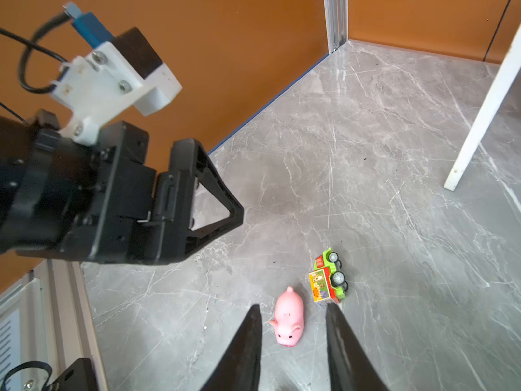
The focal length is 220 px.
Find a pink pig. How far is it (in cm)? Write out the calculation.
Location: (288, 325)
Edges: (274, 311), (304, 322)
Span in pixels = sqrt((304 - 274)^2 + (322 - 311)^2) = 32 px
Physical span ≈ 3.2 cm
Depth = focal length * physical span / span in pixels = 220 * 3.2 / 32 = 22.0 cm
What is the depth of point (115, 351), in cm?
26.5
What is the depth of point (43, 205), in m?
0.097
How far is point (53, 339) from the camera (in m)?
0.292
